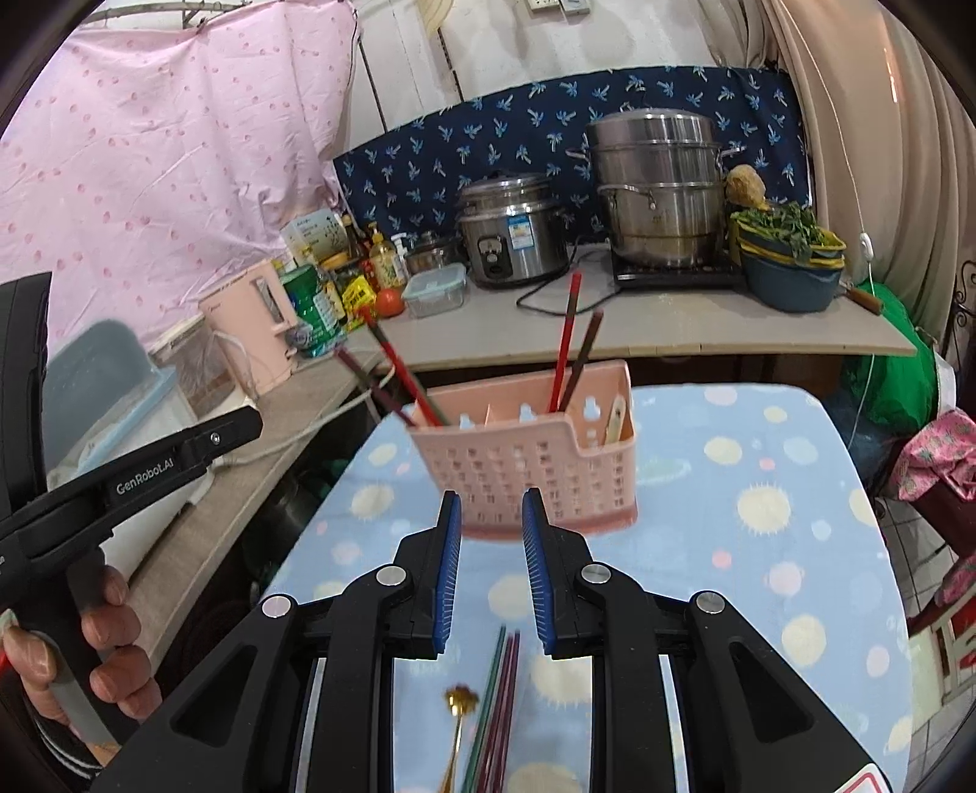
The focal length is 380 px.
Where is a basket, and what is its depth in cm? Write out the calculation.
Pixel: (489, 463)
Endpoints: (430, 472), (634, 442)
Size in the image = sqrt((634 - 430)^2 + (472 - 442)^2) = 206 px
Actual size ≈ 17.6 cm
Depth = focal length * actual size / size in the image = 380 * 17.6 / 206 = 32.5 cm
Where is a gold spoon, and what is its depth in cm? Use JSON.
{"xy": [462, 700], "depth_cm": 23.2}
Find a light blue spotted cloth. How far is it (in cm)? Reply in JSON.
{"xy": [754, 505], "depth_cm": 30.1}
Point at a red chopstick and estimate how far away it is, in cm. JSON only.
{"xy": [557, 383], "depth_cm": 31.5}
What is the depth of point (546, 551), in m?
0.089
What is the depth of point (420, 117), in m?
0.856
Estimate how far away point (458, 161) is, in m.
0.937
